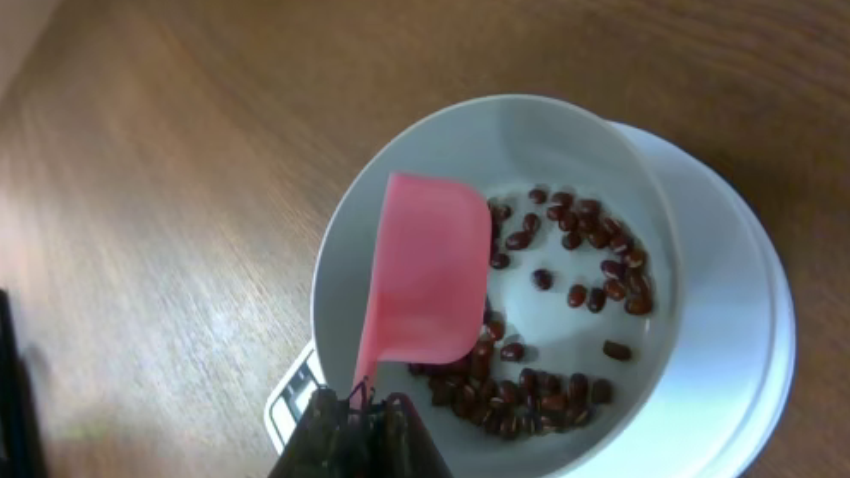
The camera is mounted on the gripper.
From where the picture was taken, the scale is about 6 in away.
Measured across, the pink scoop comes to 1 in.
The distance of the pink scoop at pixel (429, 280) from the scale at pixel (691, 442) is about 4 in.
